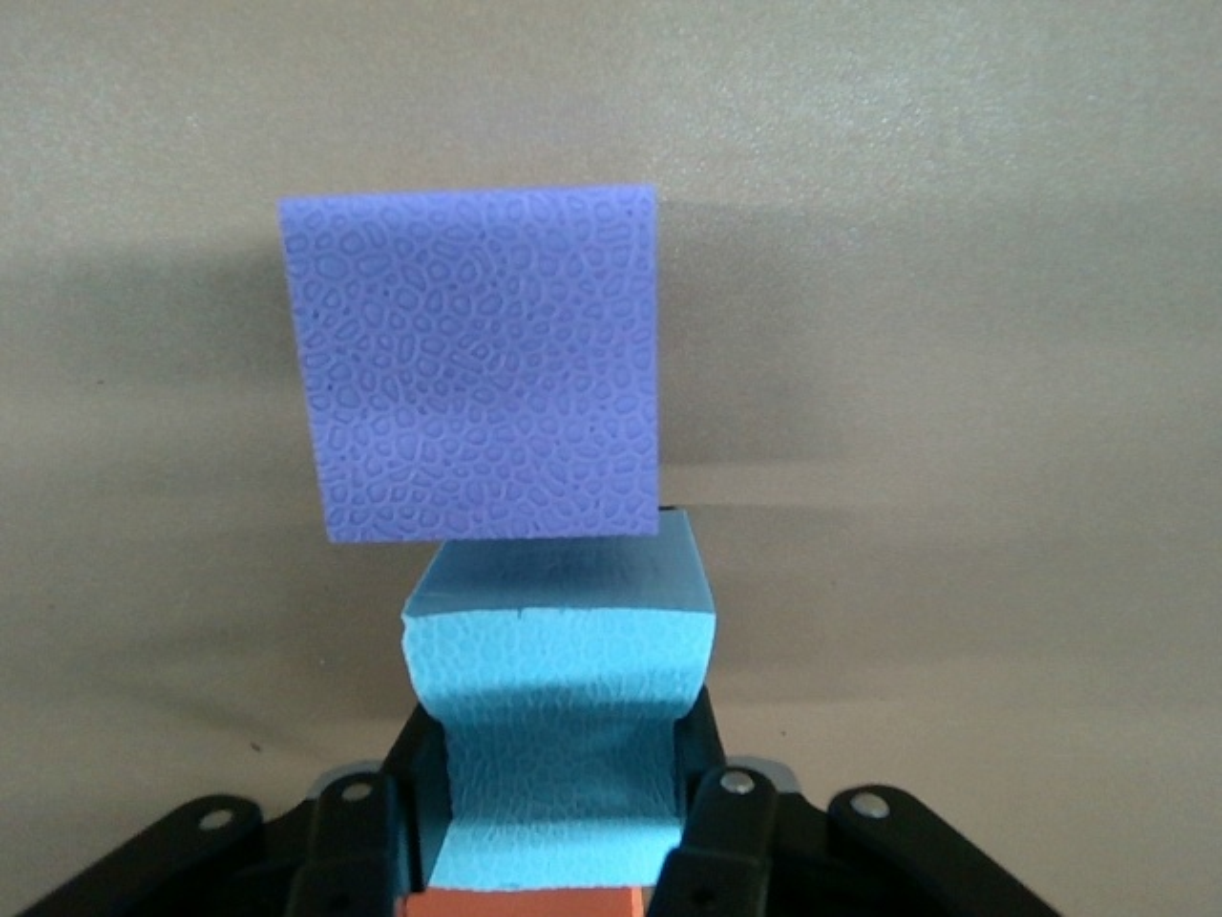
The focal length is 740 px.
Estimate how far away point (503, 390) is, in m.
0.122
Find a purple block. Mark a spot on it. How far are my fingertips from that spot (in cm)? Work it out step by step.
Where the fingertips would meet: at (567, 730), depth ~ 16.4 cm
Purple block: at (478, 325), depth ~ 11.8 cm
Ahead = object depth - fingertip depth = 11.8 - 16.4 = -4.6 cm
Right of the fingertips ~ -1.1 cm
Down from the fingertips ~ -8.1 cm
Straight-line distance = sqrt(ahead**2 + right**2 + down**2) = sqrt((-4.6)**2 + (-1.1)**2 + (-8.1)**2) = 9.4 cm
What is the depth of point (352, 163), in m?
0.167
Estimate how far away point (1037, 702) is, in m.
0.213
